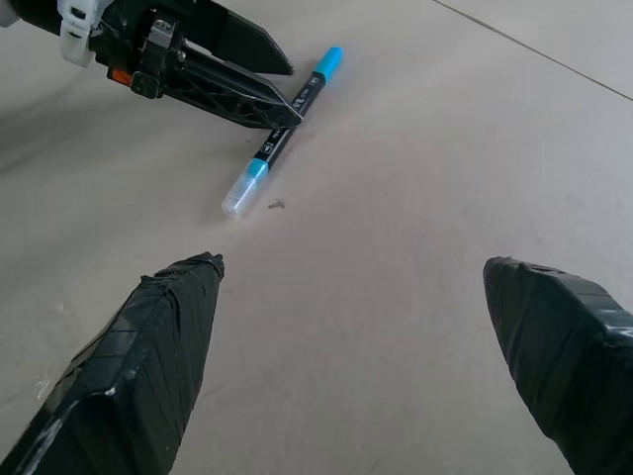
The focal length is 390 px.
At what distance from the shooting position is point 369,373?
147 mm

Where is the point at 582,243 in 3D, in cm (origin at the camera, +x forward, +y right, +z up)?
(16.9, 11.8, -0.3)

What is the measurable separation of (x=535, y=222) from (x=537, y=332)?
119mm

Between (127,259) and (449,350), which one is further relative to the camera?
(127,259)

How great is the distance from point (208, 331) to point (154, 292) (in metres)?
0.024

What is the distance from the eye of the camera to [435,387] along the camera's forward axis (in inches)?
5.50

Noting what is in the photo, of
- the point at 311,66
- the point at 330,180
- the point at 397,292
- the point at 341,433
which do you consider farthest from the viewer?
the point at 311,66

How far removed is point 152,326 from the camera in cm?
6.5

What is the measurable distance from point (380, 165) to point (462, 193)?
0.146 ft

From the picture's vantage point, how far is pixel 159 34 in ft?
0.576

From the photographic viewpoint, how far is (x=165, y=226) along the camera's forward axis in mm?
200

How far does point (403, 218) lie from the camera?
187 mm

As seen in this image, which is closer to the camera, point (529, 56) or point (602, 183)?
point (602, 183)

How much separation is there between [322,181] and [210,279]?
0.122 metres

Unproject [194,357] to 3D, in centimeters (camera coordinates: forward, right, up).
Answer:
(8.2, -2.5, -2.5)

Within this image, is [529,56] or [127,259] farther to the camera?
[529,56]

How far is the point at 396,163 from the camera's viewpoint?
20.7cm

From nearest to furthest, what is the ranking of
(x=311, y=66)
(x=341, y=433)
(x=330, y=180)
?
1. (x=341, y=433)
2. (x=330, y=180)
3. (x=311, y=66)

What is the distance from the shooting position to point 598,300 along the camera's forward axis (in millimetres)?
69

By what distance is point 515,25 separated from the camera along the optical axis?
0.268m

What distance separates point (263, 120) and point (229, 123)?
0.036 m

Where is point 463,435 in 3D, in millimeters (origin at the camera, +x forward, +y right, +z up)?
(126, 49, -65)

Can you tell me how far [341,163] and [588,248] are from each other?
0.399ft
